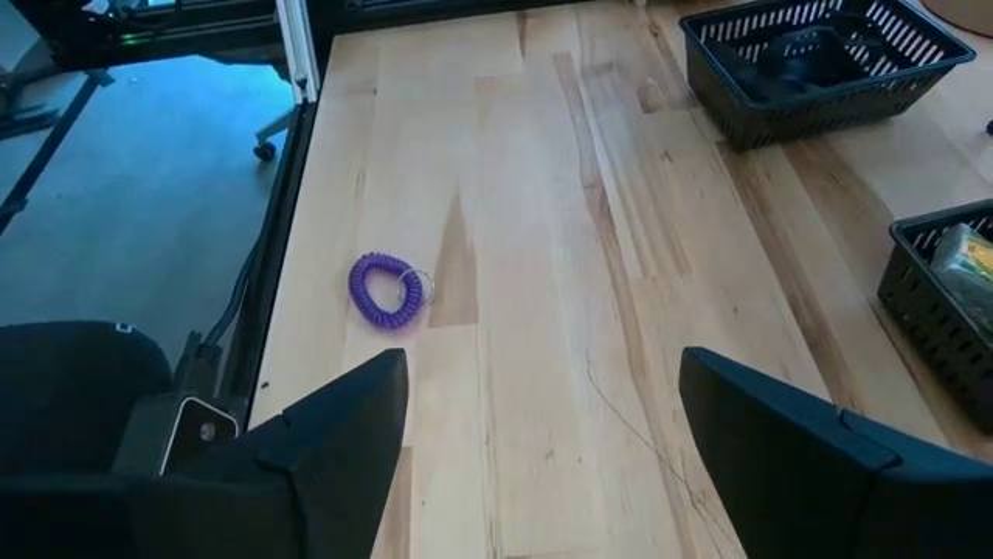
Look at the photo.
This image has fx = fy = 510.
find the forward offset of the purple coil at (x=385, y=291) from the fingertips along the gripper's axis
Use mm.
About 205 mm
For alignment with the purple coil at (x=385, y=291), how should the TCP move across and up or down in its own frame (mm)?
89 mm left and 66 mm down
